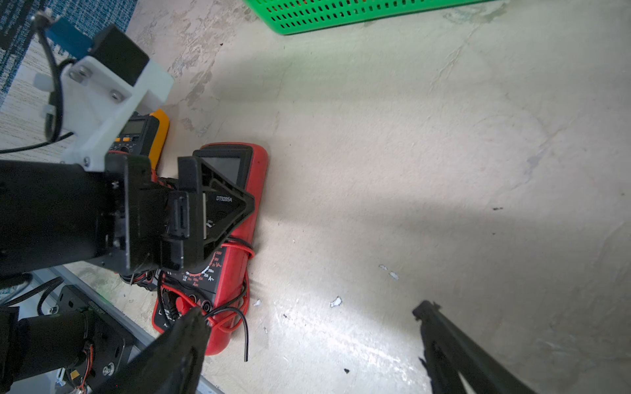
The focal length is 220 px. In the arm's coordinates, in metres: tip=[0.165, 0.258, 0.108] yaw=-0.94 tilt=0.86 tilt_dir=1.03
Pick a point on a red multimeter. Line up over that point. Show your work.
Red multimeter: pixel (211, 283)
Going straight down, the gripper lands at: (361, 298)
Gap right in the picture ≈ -0.127 m
Gap up in the picture ≈ 0.009 m
Picture right, in the arm's axes = (cos(yaw), sin(yaw)) = (cos(-0.94), sin(-0.94)) = (0.590, -0.808)
Picture up, in the arm's axes = (-sin(yaw), cos(yaw)) = (0.808, 0.590)
Move = gap right * picture right + gap up * picture up = -0.127 * (0.590, -0.808) + 0.009 * (0.808, 0.590) = (-0.068, 0.108) m
Target = tip + move = (0.165, 0.258) + (-0.068, 0.108) = (0.097, 0.366) m
Length of the move = sqrt((-0.068)^2 + 0.108^2) = 0.128 m
Lined up before moving (within 0.02 m)? 0.128 >= 0.02, so no
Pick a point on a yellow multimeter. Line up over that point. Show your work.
Yellow multimeter: pixel (141, 138)
Going straight down, the gripper lands at: (361, 298)
Gap right in the picture ≈ -0.287 m
Gap up in the picture ≈ 0.182 m
Picture right, in the arm's axes = (cos(yaw), sin(yaw)) = (cos(-0.94), sin(-0.94)) = (0.590, -0.808)
Picture up, in the arm's axes = (-sin(yaw), cos(yaw)) = (0.808, 0.590)
Move = gap right * picture right + gap up * picture up = -0.287 * (0.590, -0.808) + 0.182 * (0.808, 0.590) = (-0.022, 0.339) m
Target = tip + move = (0.165, 0.258) + (-0.022, 0.339) = (0.143, 0.597) m
Length of the move = sqrt((-0.022)^2 + 0.339^2) = 0.340 m
Lined up before moving (within 0.02 m)? 0.340 >= 0.02, so no
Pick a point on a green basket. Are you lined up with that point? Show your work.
Green basket: pixel (292, 17)
Going straight down, the gripper lands at: (361, 298)
Gap right in the picture ≈ -0.050 m
Gap up in the picture ≈ 0.268 m
Picture right, in the arm's axes = (cos(yaw), sin(yaw)) = (cos(-0.94), sin(-0.94)) = (0.590, -0.808)
Picture up, in the arm's axes = (-sin(yaw), cos(yaw)) = (0.808, 0.590)
Move = gap right * picture right + gap up * picture up = -0.050 * (0.590, -0.808) + 0.268 * (0.808, 0.590) = (0.187, 0.199) m
Target = tip + move = (0.165, 0.258) + (0.187, 0.199) = (0.352, 0.457) m
Length of the move = sqrt(0.187^2 + 0.199^2) = 0.273 m
Lined up (within 0.02 m)? 0.273 >= 0.02, so no
